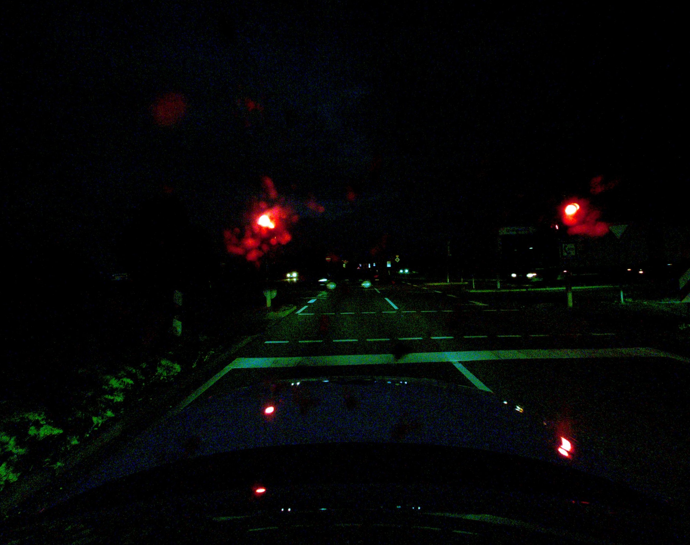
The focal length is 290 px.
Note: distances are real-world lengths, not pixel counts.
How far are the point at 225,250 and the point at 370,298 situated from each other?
2648 cm

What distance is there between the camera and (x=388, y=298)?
1425 cm

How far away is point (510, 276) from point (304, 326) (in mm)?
29250

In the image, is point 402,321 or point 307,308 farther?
point 307,308

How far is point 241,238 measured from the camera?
117 ft

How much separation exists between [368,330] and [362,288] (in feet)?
46.7

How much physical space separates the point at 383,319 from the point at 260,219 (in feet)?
18.6

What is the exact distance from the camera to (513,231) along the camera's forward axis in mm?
17463

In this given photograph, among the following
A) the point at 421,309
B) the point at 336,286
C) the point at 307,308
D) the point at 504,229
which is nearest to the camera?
the point at 421,309

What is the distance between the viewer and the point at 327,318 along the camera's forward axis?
8970 mm

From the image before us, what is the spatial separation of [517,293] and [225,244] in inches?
1240

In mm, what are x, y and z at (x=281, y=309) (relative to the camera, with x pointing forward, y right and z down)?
(10203, -2218, 1293)

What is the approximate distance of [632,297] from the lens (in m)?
12.4

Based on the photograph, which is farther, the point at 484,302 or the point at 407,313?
the point at 484,302

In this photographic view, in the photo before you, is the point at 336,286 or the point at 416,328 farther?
the point at 336,286

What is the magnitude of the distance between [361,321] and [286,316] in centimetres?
266

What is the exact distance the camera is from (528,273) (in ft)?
73.7

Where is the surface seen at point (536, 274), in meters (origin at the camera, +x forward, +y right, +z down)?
(21.79, 14.44, 0.15)

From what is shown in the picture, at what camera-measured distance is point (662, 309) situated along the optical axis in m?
8.96

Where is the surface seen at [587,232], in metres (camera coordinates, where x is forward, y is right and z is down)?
(22.03, 18.57, -3.06)

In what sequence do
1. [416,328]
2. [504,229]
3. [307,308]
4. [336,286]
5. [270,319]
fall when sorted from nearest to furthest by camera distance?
[416,328] < [270,319] < [307,308] < [504,229] < [336,286]

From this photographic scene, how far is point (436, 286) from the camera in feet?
73.2

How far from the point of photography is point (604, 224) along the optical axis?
1006 cm
